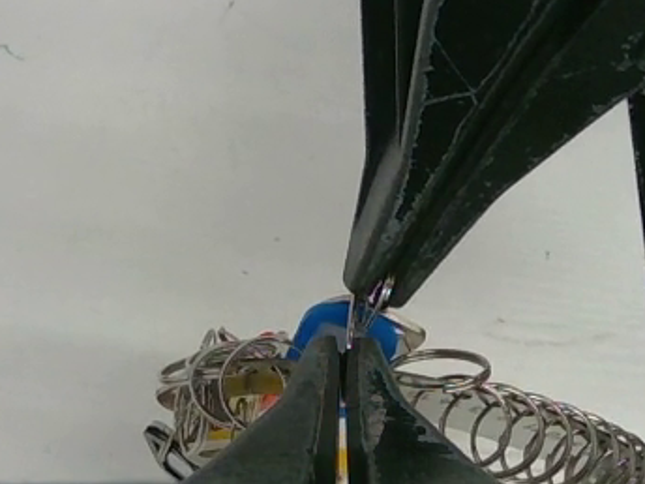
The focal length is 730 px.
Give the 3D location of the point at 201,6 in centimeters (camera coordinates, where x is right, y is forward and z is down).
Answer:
(-6.2, 38.2, -12.1)

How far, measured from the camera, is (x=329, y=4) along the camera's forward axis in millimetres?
386

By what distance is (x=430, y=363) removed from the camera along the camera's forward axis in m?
0.287

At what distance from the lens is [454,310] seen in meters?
0.299

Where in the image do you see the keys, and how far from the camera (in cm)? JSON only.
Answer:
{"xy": [212, 381], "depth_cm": 16.3}

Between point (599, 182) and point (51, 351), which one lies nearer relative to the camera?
point (51, 351)

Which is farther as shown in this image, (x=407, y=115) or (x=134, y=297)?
(x=134, y=297)

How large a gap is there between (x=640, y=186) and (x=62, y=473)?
0.901ft

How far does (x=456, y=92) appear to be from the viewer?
0.363ft

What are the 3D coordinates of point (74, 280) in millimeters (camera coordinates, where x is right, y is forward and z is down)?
(-101, 302, 16)

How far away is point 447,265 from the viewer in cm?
30.9

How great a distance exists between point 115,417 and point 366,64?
179 millimetres

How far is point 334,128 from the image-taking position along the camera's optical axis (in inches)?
13.57

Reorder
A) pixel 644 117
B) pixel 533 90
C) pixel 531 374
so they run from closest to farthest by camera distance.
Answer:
1. pixel 533 90
2. pixel 531 374
3. pixel 644 117

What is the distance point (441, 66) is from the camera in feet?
0.352

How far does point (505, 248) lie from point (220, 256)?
4.80 inches

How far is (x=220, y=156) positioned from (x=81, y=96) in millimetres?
76

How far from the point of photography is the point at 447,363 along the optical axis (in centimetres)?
28.7
